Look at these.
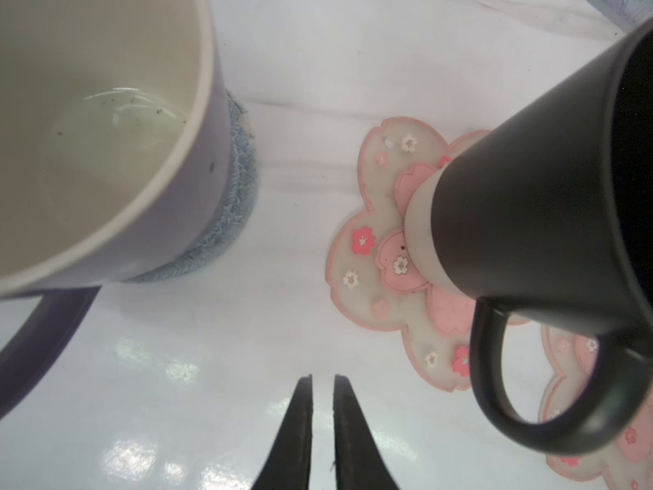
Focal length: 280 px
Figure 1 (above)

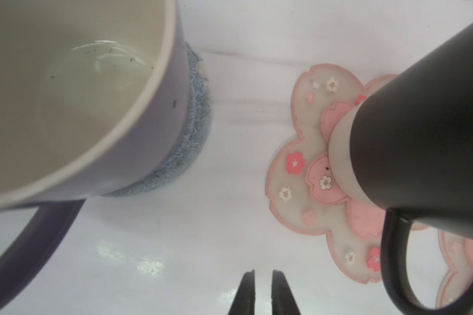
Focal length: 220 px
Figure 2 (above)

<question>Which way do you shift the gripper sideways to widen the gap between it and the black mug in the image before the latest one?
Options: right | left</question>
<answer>left</answer>
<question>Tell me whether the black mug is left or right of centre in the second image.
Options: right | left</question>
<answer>right</answer>
